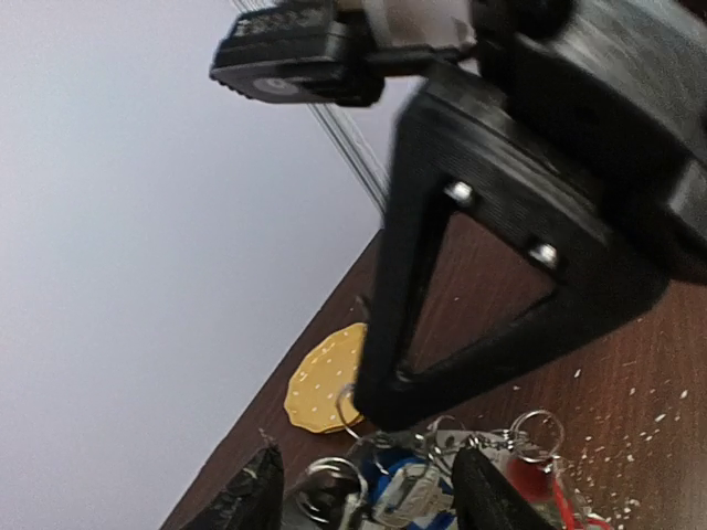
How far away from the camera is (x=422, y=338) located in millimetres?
516

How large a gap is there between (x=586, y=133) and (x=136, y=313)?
24.17 inches

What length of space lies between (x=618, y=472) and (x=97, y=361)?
2.170 feet

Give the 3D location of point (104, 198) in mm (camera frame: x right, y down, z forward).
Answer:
(-413, -123, 483)

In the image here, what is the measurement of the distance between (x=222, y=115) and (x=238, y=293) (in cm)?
34.3

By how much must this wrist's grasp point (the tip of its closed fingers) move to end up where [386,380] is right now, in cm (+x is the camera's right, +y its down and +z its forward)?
(0.5, -2.6, -0.1)

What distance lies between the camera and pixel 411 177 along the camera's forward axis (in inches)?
2.90

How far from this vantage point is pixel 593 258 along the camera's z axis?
5.9 centimetres

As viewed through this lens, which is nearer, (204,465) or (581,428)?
(581,428)

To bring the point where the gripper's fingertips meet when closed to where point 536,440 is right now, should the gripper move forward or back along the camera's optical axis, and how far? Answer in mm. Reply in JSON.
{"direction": "forward", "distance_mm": 212}

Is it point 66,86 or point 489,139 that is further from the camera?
point 66,86

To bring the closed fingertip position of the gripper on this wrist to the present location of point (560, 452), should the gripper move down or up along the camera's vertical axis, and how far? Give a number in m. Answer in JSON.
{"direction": "down", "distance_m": 0.109}

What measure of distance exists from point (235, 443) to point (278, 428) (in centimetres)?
10.0

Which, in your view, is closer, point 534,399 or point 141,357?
point 534,399

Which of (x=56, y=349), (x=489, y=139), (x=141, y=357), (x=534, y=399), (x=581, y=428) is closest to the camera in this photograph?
(x=489, y=139)

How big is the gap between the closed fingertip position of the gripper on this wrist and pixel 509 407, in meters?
0.310

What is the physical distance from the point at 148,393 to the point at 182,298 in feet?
0.553

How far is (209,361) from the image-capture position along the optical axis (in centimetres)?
58.8

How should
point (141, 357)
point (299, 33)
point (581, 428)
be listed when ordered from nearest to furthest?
point (299, 33)
point (581, 428)
point (141, 357)

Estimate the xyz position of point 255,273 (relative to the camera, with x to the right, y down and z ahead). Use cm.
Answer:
(-20.1, -0.5, 66.8)

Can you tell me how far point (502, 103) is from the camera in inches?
2.47

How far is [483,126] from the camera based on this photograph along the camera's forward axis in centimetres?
6.4

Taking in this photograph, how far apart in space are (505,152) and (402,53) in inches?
1.82

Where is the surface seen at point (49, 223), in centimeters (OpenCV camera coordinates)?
(-47.6, -7.9, 41.8)

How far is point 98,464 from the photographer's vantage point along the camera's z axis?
430mm

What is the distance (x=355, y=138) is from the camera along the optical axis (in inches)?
32.04

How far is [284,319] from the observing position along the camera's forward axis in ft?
2.303
